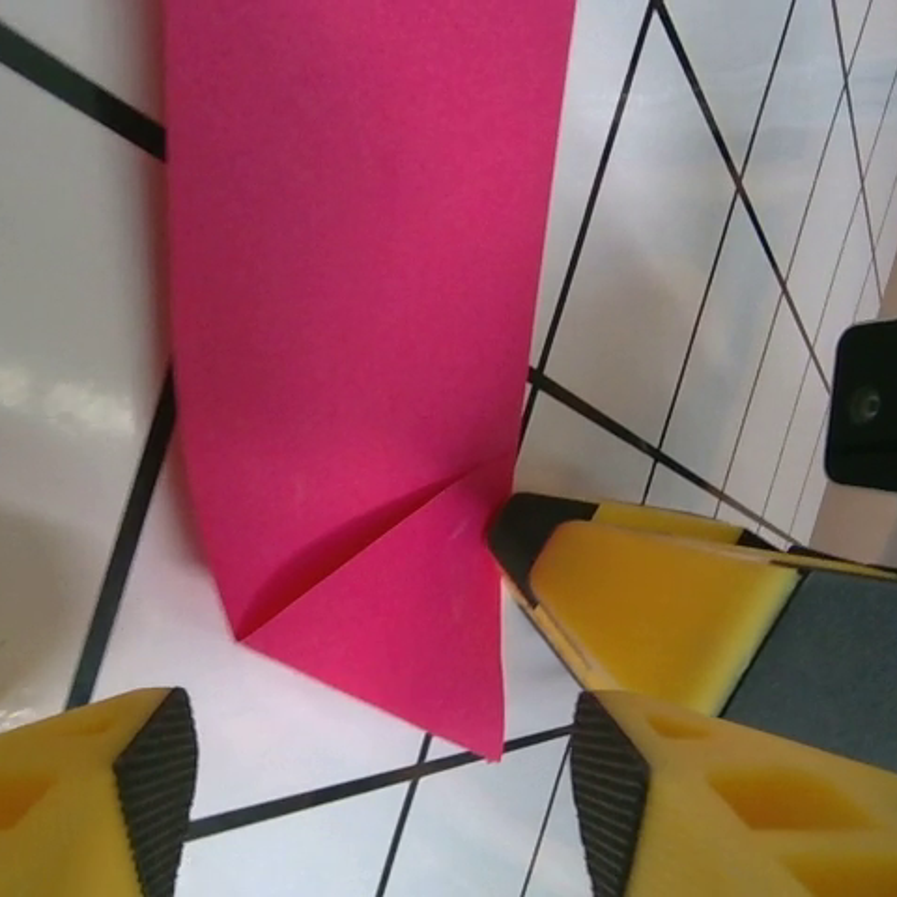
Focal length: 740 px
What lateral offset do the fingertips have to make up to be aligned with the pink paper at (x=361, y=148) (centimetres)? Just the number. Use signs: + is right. -0.3
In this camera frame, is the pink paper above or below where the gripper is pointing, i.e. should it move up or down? up
